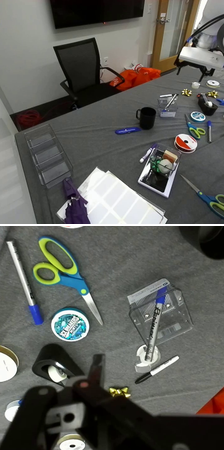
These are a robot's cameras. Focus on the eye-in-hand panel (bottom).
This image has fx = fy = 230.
I'd like the distance from the camera to the blue cap at pixel column 160, row 296.
=> About 43.4 cm.
Which one is deeper in the image, the tape dispenser at pixel column 51, row 359 or the black-and-white marker at pixel column 159, row 369?
=> The black-and-white marker lies farther out.
Depth to the mint tin at pixel column 70, row 325, please.
=> Around 48.5 cm.
Which one's nearer, pixel column 21, row 376 or pixel column 31, row 393?
=> Pixel column 31, row 393 is closest.
How far into the scene is pixel column 198, row 274, counting from the camera?
=> Estimated at 46.2 cm.
